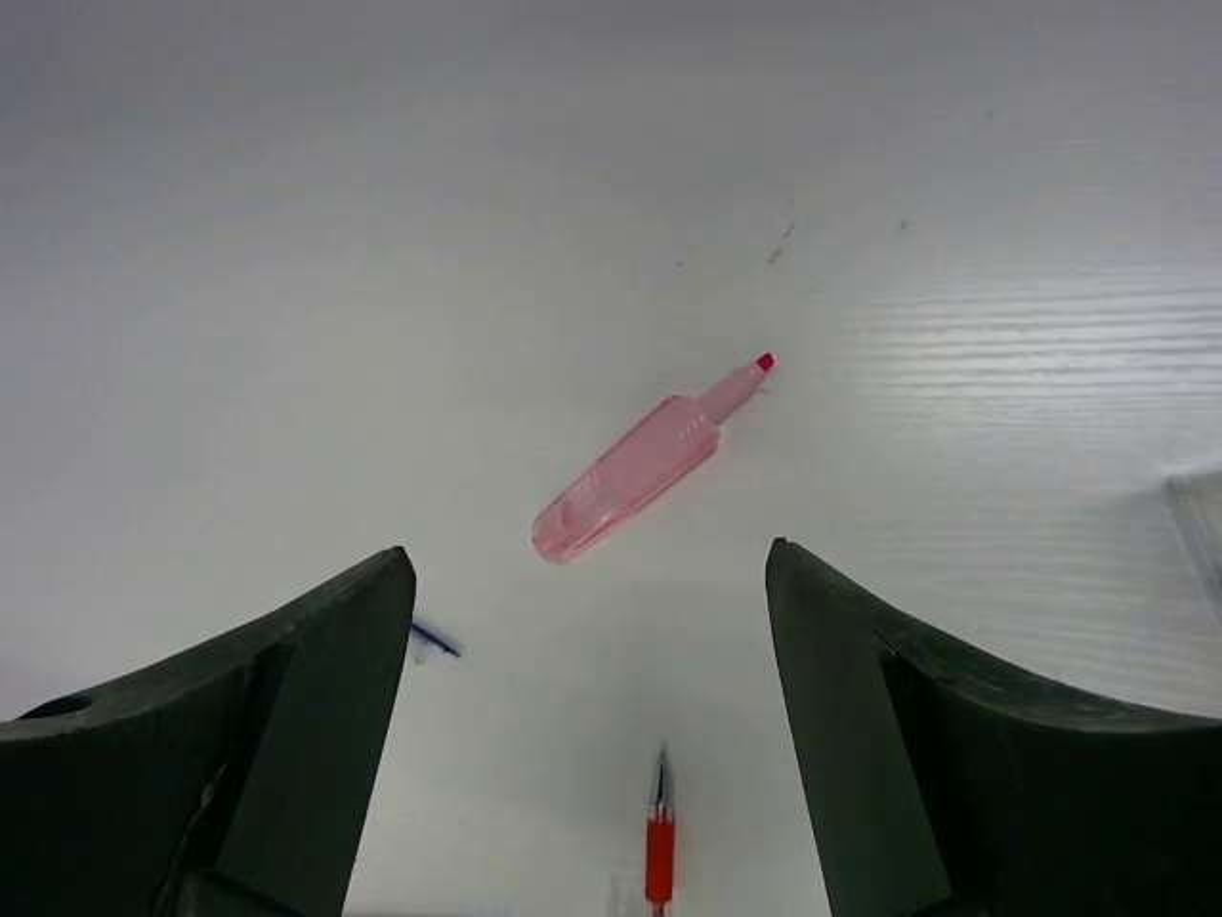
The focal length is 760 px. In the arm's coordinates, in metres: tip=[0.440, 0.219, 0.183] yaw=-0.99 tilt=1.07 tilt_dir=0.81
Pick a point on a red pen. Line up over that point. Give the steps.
Red pen: at (659, 830)
Spot straight below the gripper: (754, 569)
Error right in the image: about -0.038 m
Error up in the image: about -0.097 m
Image right, in the arm's axes = (cos(yaw), sin(yaw)) = (cos(-0.99), sin(-0.99)) = (0.549, -0.836)
Image up, in the arm's axes = (-sin(yaw), cos(yaw)) = (0.836, 0.549)
Move = error right * image right + error up * image up = -0.038 * (0.549, -0.836) + (-0.097) * (0.836, 0.549) = (-0.102, -0.021) m
Target = tip + move = (0.440, 0.219) + (-0.102, -0.021) = (0.338, 0.198) m
Length of the move = sqrt((-0.102)^2 + (-0.021)^2) = 0.104 m
Already lined up (within 0.02 m)? 0.104 >= 0.02, so no
